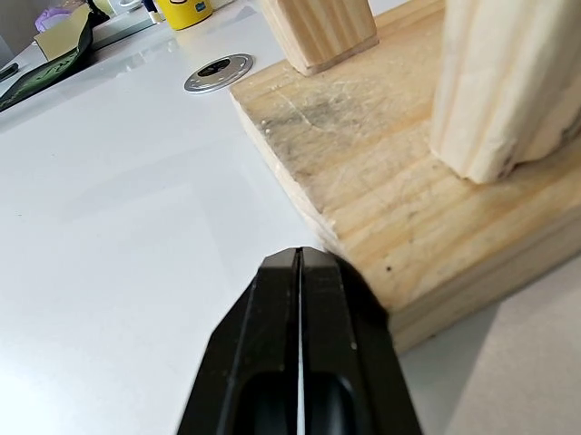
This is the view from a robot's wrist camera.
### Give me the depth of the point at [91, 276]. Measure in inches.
The distance from the camera to the point at [91, 276] is 5.5 in.

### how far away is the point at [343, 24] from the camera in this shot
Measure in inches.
The distance from the camera to the point at [343, 24] is 5.7 in.

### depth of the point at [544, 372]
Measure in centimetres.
The point at [544, 372] has a depth from the camera of 7.4 cm.

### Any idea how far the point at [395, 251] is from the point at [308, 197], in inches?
Straight-line distance, the point at [395, 251] to the point at [308, 197]: 1.3 in.

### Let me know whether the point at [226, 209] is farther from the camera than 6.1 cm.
yep

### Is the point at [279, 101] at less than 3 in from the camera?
nope

